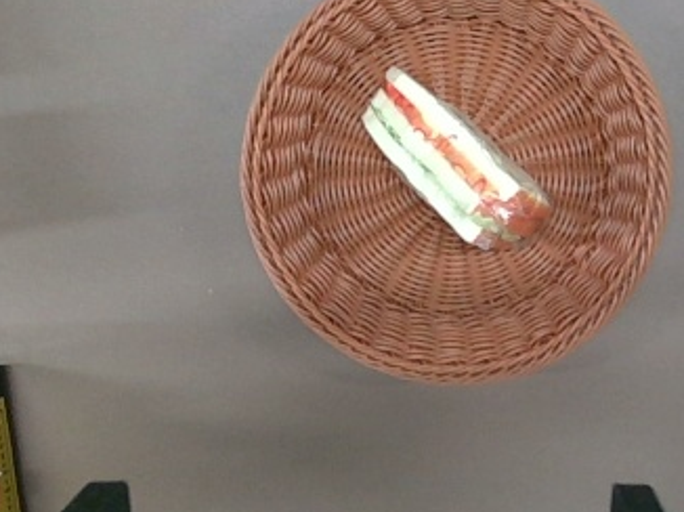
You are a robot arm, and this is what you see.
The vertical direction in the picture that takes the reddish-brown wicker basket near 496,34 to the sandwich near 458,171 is down.
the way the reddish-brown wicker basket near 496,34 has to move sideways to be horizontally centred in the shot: left.
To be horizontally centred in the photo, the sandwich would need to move left.
